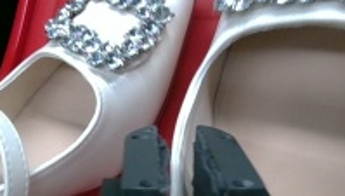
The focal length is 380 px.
Q1. Tell me the distance between the spot at pixel (87, 167) and the white shoe near (309, 104). I need it in mm. Just the number.
A1. 92

Q2. Tell me the distance between the spot at pixel (104, 91) and the spot at pixel (283, 175). I need it in mm. Just the number.
A2. 75

Q3. Tell me the distance between the spot at pixel (299, 146) and the spot at pixel (104, 20). I need it in mm. Just the number.
A3. 95

Q4. Tell me the distance between the spot at pixel (323, 181) and the spot at pixel (153, 9). I need it in mm. Just the number.
A4. 94

Q5. Which is further off, the spot at pixel (323, 181) or the spot at pixel (87, 167)?
A5. spot at pixel (87, 167)

